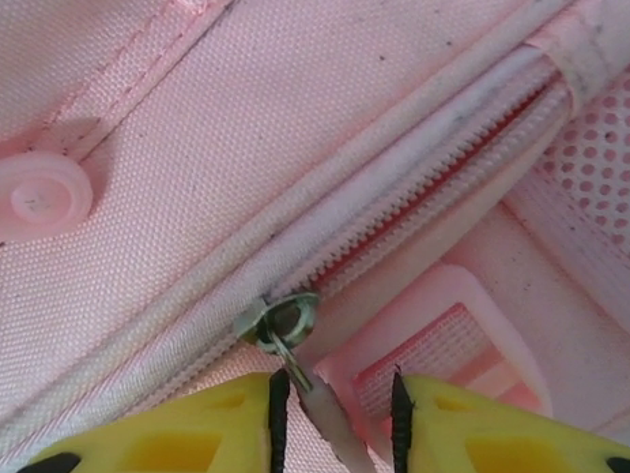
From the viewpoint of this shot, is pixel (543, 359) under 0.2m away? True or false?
True.
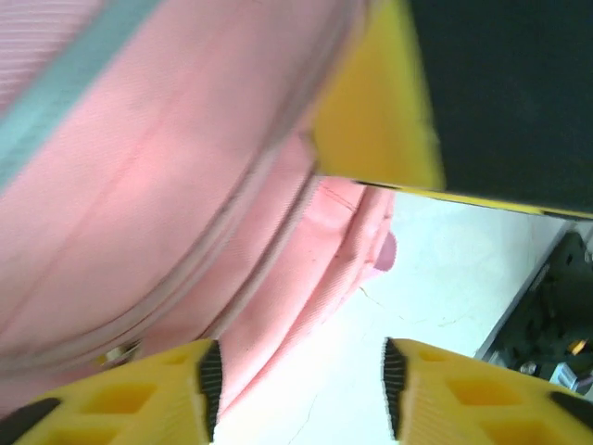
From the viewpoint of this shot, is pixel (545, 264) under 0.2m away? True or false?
False.
